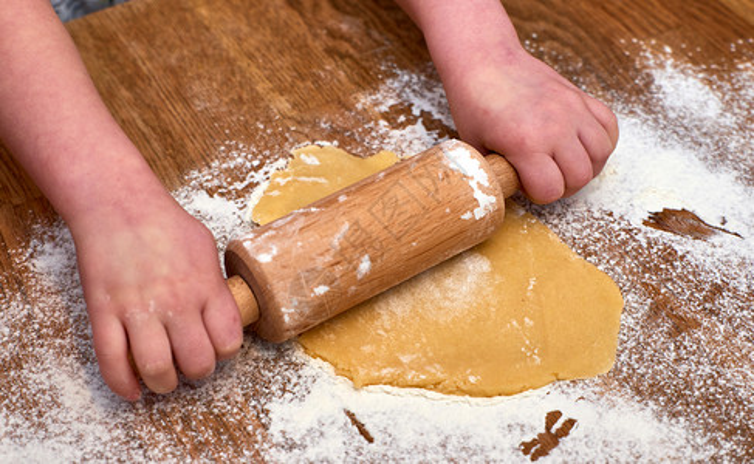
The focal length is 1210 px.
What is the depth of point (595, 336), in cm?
58.2
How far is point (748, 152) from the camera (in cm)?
67.3
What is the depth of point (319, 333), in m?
0.582
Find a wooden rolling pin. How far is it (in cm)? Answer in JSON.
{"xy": [367, 237], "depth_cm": 55.9}
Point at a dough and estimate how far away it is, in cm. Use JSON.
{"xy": [463, 302], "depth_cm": 59.3}
